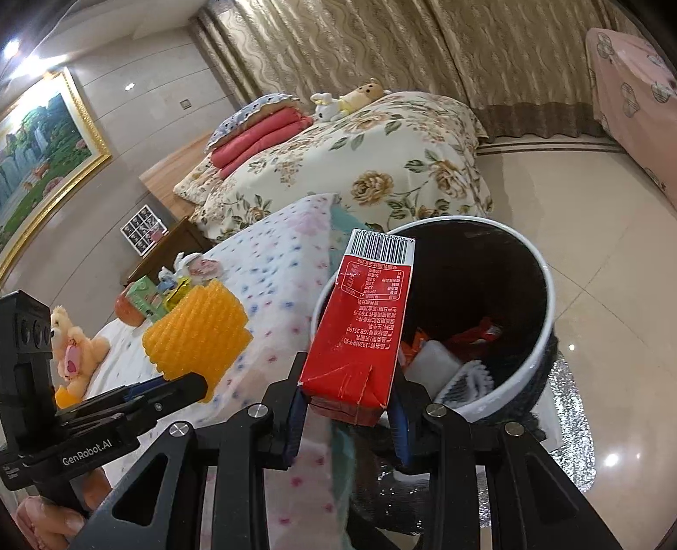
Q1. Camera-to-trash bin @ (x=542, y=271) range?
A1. Maybe 0.154 meters.

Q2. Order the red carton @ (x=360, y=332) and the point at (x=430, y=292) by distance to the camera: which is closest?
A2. The red carton @ (x=360, y=332) is the nearer one.

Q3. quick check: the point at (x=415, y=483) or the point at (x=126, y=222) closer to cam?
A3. The point at (x=415, y=483).

